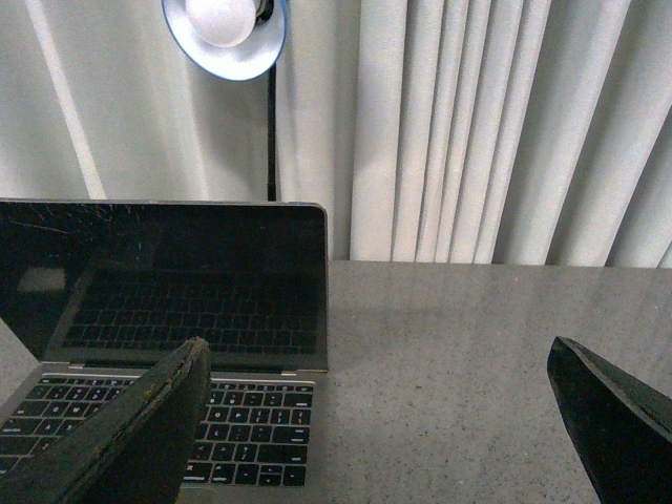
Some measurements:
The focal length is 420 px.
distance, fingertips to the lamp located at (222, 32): 354 millimetres.
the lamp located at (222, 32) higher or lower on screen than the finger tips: Higher.
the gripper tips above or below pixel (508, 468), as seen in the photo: Above.
